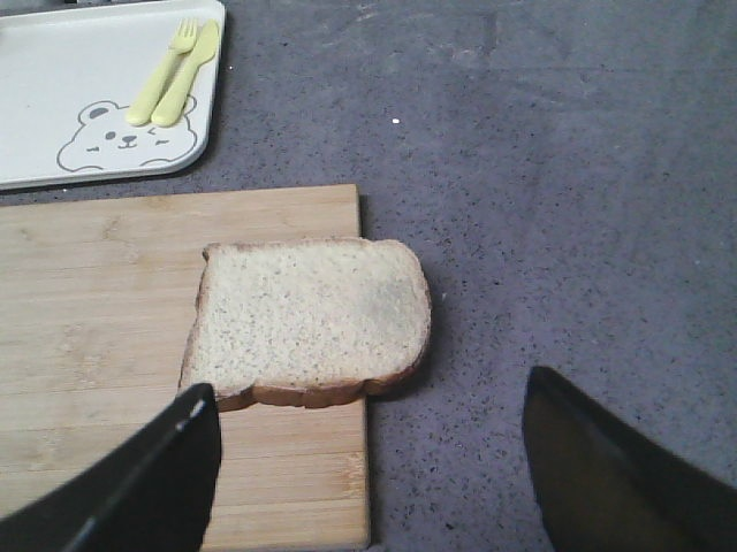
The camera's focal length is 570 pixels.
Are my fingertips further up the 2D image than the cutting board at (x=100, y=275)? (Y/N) N.
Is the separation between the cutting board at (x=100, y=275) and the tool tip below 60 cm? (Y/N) Y.
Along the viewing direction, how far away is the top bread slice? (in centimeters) 32.4
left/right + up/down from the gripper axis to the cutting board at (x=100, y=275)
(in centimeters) left: 17.8 and down: 6.9
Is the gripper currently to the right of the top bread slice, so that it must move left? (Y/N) Y.
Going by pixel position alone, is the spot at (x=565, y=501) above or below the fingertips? Below.
